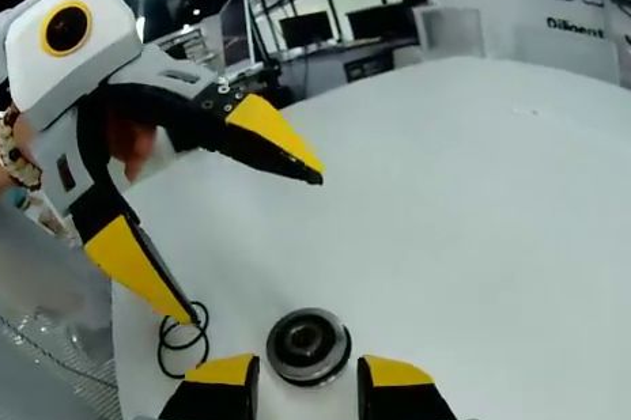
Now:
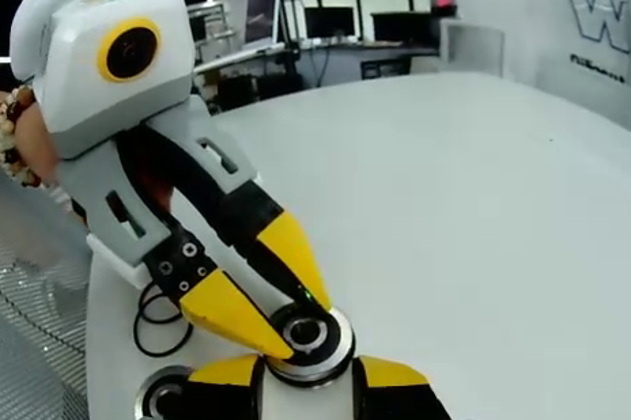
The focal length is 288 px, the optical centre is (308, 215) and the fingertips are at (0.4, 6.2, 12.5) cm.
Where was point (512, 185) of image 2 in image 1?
[499, 167]
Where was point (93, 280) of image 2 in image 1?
[115, 317]
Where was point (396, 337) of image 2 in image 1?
[396, 335]
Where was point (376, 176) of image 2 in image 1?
[365, 180]
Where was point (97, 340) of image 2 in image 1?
[125, 371]
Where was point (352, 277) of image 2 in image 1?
[349, 279]
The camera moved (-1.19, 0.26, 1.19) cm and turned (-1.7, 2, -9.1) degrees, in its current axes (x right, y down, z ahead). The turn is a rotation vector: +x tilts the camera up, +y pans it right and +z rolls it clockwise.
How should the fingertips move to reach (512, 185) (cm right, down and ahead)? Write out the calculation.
In image 1: (499, 167)
Lens distortion: too large to triangulate
Depth by eye: about 22.9 cm
Right of the camera: about 19.9 cm
Down from the camera: about -2.9 cm
From the fingertips = (right, down, depth) - fingertips = (19.9, -2.9, 22.9) - (0.4, 6.2, 12.5) = (19.5, -9.1, 10.4) cm
Between the fingers? no
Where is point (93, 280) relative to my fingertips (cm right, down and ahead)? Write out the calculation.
In image 1: (115, 317)
Lens distortion: too large to triangulate
Depth by eye: about 18.3 cm
Right of the camera: about -17.6 cm
Down from the camera: about 5.3 cm
From the fingertips = (right, down, depth) - fingertips = (-17.6, 5.3, 18.3) - (0.4, 6.2, 12.5) = (-18.0, -0.9, 5.8) cm
Between the fingers? no
